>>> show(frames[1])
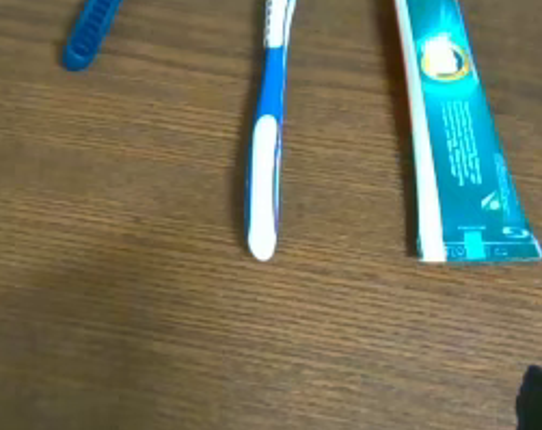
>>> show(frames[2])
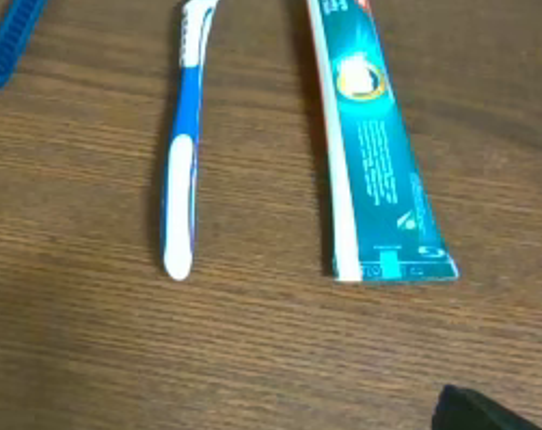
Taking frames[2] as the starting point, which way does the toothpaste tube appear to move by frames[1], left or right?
Right
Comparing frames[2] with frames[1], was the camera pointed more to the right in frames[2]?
Yes
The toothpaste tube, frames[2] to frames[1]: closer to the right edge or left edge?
Right edge
